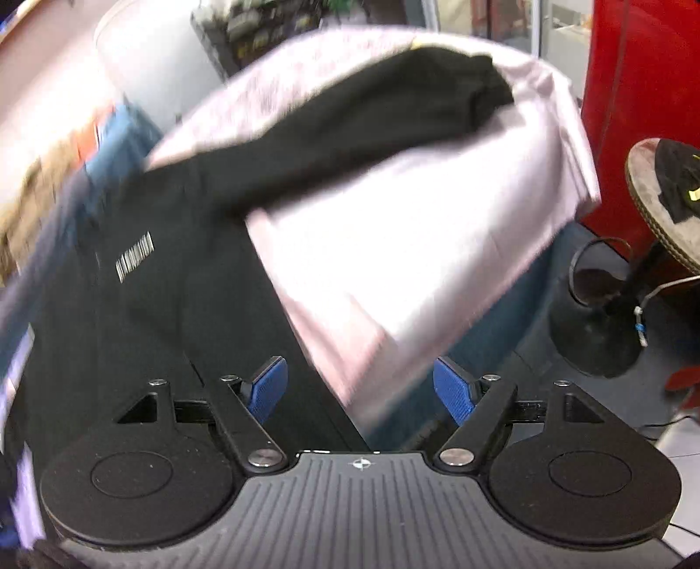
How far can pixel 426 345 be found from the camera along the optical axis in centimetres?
29.5

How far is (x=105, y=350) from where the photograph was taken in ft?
1.262

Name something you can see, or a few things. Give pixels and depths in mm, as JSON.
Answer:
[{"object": "pink cloth", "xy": [416, 262], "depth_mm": 310}]

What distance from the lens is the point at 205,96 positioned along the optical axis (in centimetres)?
121.7

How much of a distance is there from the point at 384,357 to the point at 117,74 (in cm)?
155.7

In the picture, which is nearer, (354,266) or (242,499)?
(242,499)

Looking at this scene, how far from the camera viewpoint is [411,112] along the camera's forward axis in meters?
0.348

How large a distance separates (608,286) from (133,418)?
1.144 metres

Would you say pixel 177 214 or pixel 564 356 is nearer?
pixel 177 214

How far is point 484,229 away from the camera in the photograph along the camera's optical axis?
0.990 ft

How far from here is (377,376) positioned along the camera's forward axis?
284 millimetres

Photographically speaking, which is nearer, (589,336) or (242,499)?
(242,499)

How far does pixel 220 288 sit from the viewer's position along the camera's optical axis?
0.349m

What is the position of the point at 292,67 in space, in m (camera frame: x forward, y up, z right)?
(0.521, 0.415, -0.132)

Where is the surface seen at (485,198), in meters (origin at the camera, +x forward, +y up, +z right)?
(0.312, 0.087, 0.129)

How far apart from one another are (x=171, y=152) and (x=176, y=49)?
0.923 meters

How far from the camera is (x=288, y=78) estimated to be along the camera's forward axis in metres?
0.506

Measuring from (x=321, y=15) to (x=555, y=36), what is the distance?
111.0 cm
